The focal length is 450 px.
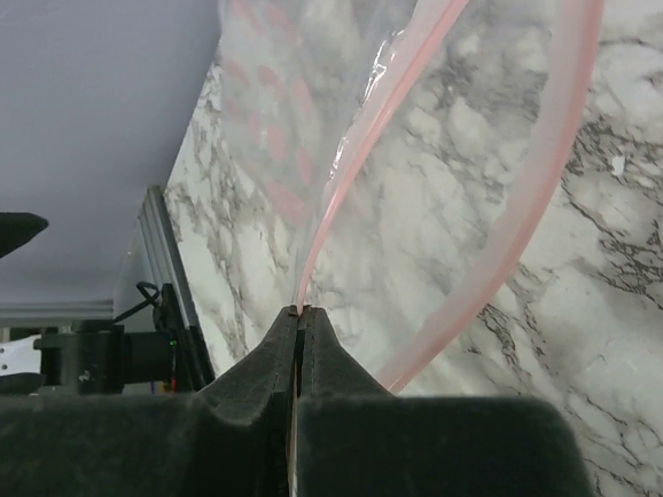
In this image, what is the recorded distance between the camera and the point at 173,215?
0.629 m

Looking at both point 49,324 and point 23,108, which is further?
point 49,324

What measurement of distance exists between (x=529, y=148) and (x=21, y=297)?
85.5 centimetres

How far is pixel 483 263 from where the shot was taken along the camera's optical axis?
241mm

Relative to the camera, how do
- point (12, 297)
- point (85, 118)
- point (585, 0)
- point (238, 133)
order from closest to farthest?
point (585, 0)
point (238, 133)
point (85, 118)
point (12, 297)

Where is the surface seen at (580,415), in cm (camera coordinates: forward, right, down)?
(19.6, 11.0, 7.4)

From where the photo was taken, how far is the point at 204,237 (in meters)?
0.537

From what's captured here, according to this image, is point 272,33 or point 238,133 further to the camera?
point 238,133

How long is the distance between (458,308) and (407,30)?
18.4 centimetres

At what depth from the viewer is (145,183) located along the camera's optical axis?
0.709m

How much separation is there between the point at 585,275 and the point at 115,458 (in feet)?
0.699

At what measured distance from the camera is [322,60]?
37.2cm

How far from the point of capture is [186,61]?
1.971ft

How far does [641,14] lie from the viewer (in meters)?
0.191

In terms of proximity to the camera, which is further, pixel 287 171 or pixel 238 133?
pixel 238 133

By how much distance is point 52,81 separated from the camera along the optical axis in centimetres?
55.3

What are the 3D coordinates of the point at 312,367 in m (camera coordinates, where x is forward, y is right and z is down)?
(0.092, -0.004, 0.024)

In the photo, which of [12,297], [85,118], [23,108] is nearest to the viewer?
[23,108]

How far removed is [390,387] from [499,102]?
180 millimetres

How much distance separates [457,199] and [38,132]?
58.1cm

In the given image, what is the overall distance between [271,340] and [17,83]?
0.608 meters

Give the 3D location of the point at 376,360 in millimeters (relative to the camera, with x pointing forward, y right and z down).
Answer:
(298, 30, 74)

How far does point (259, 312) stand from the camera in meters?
0.422
